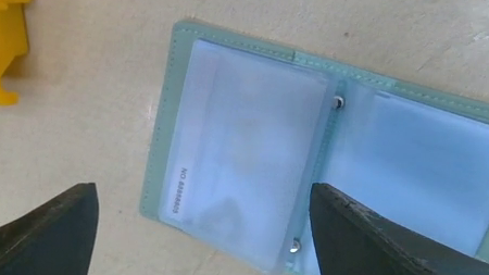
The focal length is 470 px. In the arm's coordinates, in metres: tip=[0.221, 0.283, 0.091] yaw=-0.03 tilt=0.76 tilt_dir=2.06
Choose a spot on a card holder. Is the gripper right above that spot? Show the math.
Card holder: at (280, 121)
Spot straight below the gripper: (270, 150)
Offset right in the picture ≈ 0.005 m
Offset up in the picture ≈ 0.013 m
Picture right, in the arm's axes = (cos(yaw), sin(yaw)) = (cos(-0.03), sin(-0.03)) = (1.000, -0.030)
Picture up, in the arm's axes = (-sin(yaw), cos(yaw)) = (0.030, 1.000)
Move = offset right × picture right + offset up × picture up = 0.005 × (1.000, -0.030) + 0.013 × (0.030, 1.000) = (0.005, 0.013) m
New position = tip + move = (0.221, 0.283) + (0.005, 0.013) = (0.226, 0.296) m
Distance to move = √(0.005² + 0.013²) = 0.014 m
Lined up (within 0.02 m)? 0.014 < 0.02, so yes
